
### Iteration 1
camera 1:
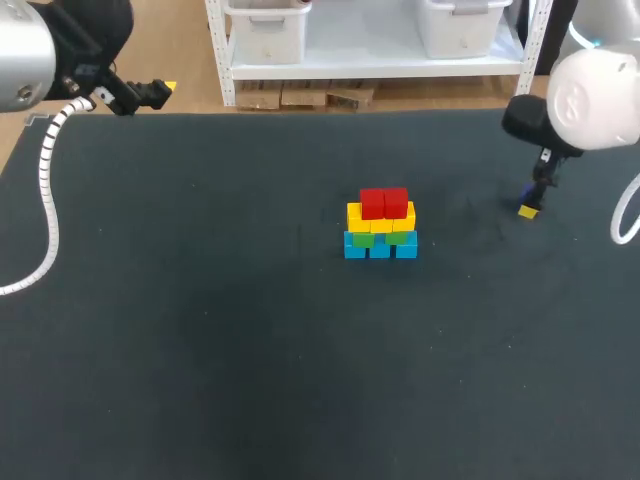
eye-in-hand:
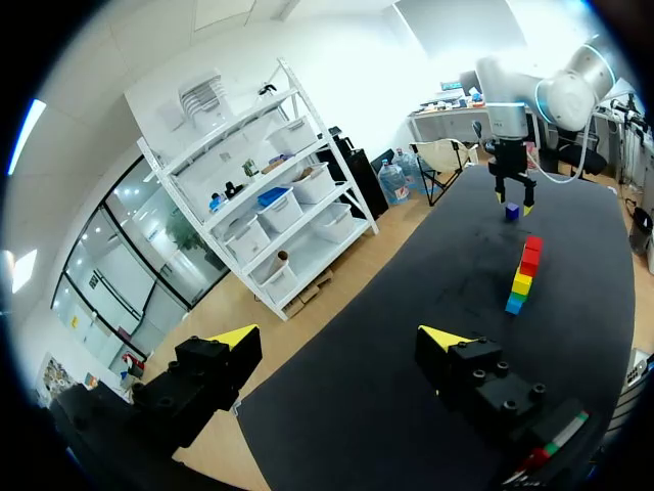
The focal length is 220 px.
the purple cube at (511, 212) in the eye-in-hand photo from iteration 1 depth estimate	42.1 centimetres.

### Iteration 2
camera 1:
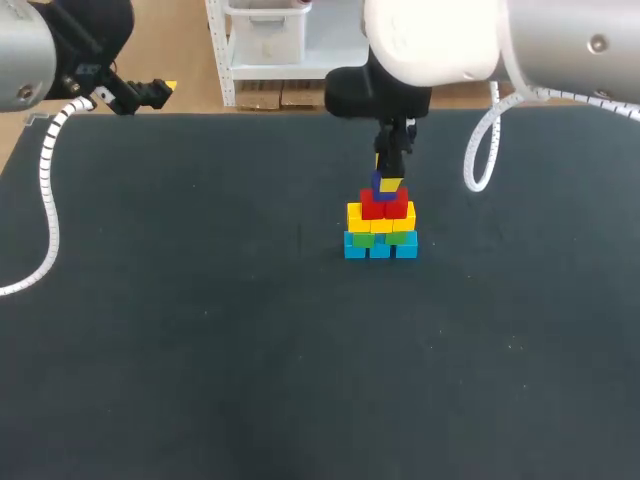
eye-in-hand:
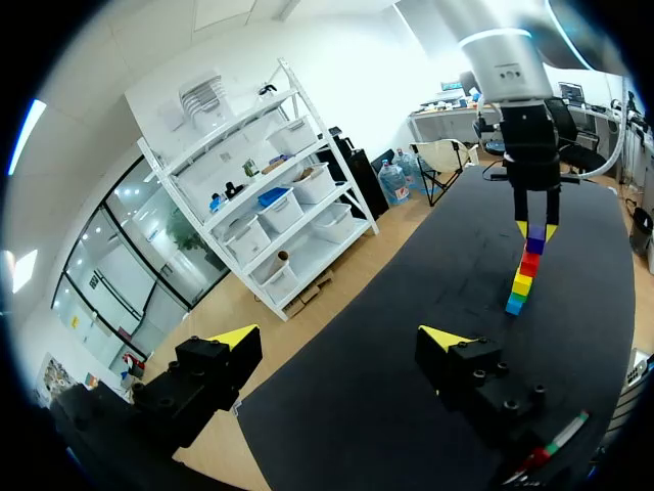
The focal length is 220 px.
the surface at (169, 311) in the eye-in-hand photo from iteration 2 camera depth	234.3 centimetres.
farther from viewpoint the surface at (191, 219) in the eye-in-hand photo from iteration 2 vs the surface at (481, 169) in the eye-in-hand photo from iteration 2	The surface at (191, 219) in the eye-in-hand photo from iteration 2.
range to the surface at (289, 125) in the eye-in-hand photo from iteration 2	123.9 centimetres.
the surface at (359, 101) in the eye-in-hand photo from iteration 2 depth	197.6 centimetres.
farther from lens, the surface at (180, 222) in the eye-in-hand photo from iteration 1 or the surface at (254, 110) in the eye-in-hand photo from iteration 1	The surface at (180, 222) in the eye-in-hand photo from iteration 1.
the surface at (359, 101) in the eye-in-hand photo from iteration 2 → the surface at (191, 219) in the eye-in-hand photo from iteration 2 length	205.0 centimetres.
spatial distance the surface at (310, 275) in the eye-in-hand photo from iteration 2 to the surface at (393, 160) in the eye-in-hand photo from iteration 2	148.2 centimetres.
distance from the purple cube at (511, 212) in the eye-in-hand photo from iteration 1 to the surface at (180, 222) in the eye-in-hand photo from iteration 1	313.4 centimetres.
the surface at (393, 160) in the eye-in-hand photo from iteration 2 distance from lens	209.7 centimetres.
